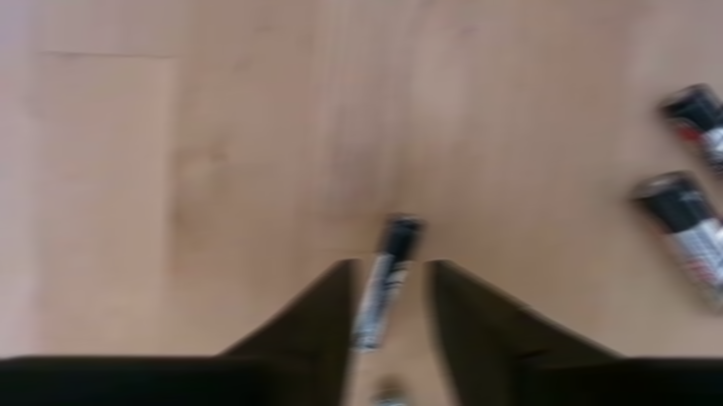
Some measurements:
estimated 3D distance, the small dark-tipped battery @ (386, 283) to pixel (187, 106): 8 centimetres
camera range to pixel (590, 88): 11 centimetres
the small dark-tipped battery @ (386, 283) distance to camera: 12 centimetres
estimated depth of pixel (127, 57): 13 centimetres
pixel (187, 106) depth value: 13 centimetres
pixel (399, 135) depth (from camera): 12 centimetres
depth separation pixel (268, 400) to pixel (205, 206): 9 centimetres
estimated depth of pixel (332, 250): 12 centimetres
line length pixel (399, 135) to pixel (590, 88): 6 centimetres
